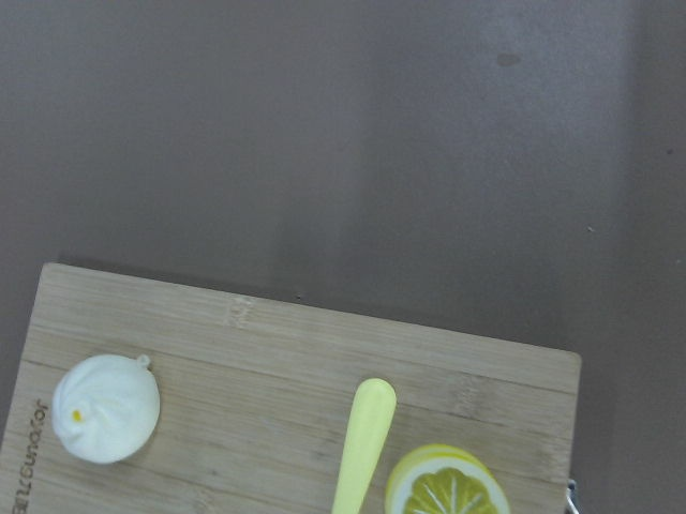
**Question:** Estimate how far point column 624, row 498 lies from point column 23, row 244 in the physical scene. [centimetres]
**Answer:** 41 centimetres.

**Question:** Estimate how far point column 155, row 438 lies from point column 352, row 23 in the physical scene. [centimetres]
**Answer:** 29 centimetres.

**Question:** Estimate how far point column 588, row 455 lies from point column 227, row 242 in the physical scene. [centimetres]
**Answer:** 24 centimetres.

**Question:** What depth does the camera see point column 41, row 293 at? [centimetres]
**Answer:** 32 centimetres.

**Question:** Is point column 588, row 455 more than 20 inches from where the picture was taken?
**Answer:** No.

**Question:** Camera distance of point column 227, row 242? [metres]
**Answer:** 0.32 metres.

